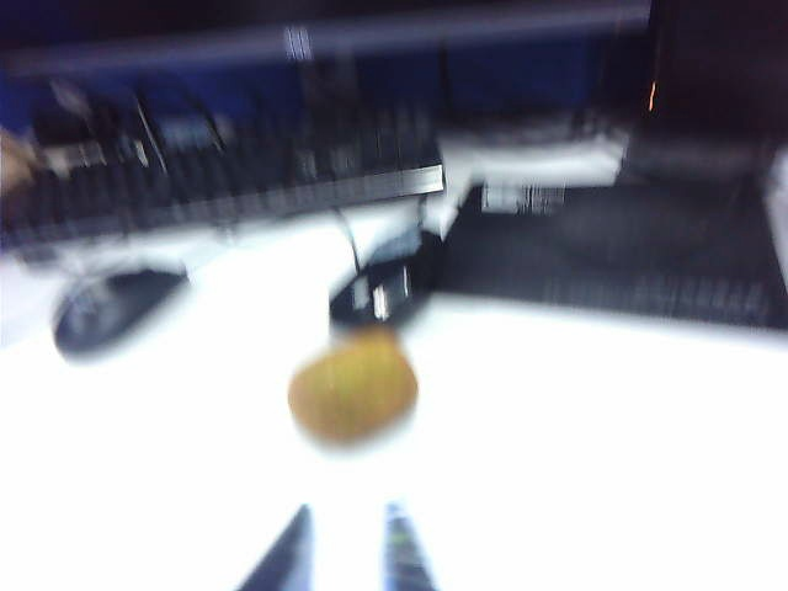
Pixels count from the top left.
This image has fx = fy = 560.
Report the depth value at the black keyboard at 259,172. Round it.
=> Approx. 54 cm.
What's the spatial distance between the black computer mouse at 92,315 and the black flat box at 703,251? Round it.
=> Approx. 45 cm.
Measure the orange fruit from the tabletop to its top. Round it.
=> Approx. 5 cm.
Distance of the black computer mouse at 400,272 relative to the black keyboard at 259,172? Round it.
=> Approx. 25 cm.
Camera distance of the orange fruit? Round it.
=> Approx. 29 cm.
